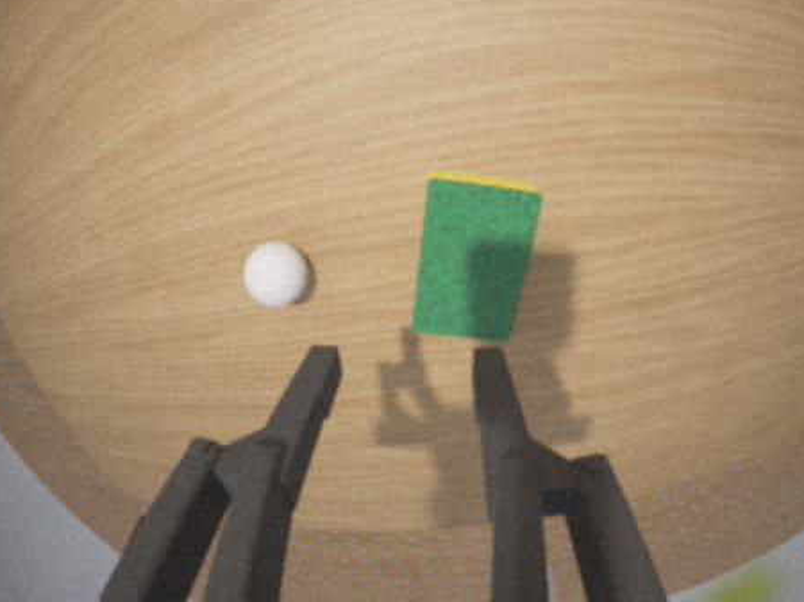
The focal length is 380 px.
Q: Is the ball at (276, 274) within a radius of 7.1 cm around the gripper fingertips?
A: Nope
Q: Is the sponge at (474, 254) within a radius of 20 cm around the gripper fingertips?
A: Yep
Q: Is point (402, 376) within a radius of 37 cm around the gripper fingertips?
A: Yep
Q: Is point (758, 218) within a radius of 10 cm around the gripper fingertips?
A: Nope
